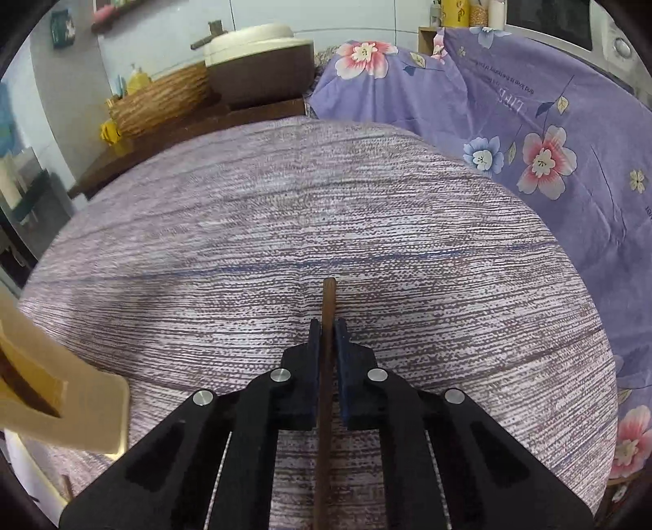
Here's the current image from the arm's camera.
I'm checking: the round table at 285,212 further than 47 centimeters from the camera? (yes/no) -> No.
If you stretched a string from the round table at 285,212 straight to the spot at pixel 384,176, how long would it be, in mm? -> 95 millimeters.
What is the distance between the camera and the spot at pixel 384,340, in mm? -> 126 millimeters.
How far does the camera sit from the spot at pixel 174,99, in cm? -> 42.8 centimeters.
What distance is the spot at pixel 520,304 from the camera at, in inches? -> 4.8 inches.
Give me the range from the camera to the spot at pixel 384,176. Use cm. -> 21.3 centimeters.
